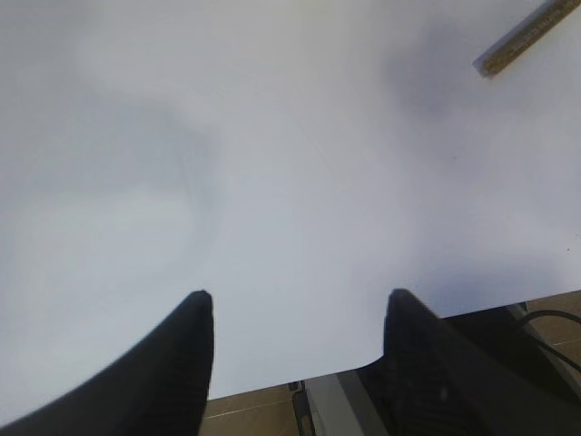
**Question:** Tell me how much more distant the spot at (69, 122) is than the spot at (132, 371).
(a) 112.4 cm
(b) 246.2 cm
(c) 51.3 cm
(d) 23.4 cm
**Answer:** d

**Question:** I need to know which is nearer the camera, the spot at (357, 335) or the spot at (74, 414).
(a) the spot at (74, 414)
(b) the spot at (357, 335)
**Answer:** a

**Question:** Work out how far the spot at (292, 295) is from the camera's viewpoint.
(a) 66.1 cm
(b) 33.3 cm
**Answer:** b

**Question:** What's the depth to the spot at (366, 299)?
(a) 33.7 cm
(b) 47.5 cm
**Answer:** a

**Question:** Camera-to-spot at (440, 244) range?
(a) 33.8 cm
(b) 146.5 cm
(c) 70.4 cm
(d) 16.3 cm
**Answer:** a

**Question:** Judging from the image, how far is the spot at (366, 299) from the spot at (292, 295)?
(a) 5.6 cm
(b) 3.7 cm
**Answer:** a

